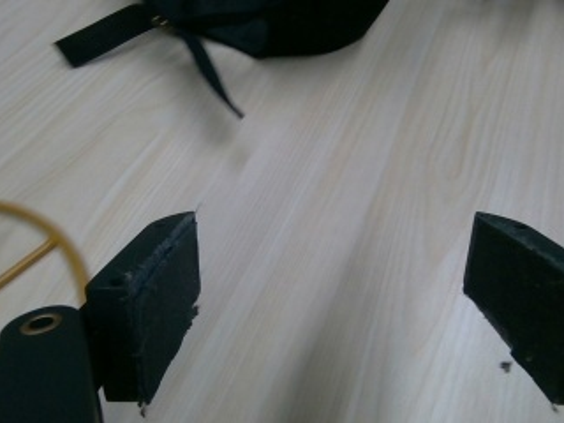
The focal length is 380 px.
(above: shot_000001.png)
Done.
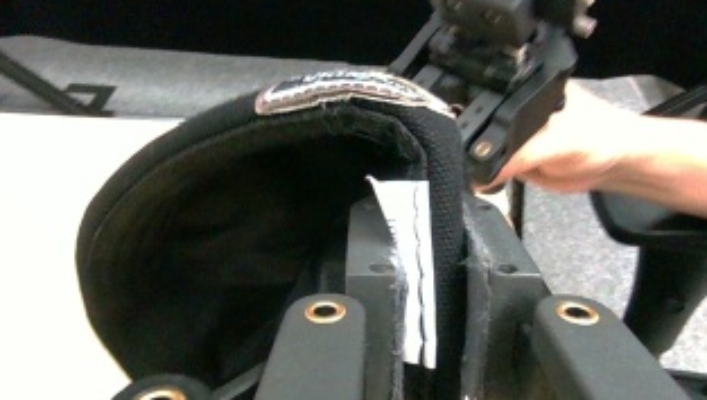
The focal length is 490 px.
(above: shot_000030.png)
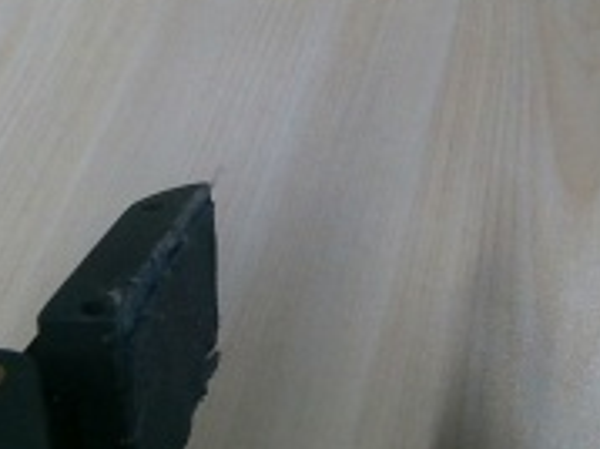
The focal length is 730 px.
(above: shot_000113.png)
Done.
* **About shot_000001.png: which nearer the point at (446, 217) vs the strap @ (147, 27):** the point at (446, 217)
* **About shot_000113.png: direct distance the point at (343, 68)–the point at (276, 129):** 2.5 cm
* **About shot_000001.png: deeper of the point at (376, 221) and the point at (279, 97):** the point at (279, 97)
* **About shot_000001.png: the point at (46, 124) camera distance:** 22.1 cm
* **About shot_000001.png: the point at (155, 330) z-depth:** 7.4 cm
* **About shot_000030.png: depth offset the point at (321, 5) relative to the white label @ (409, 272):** 133.9 cm
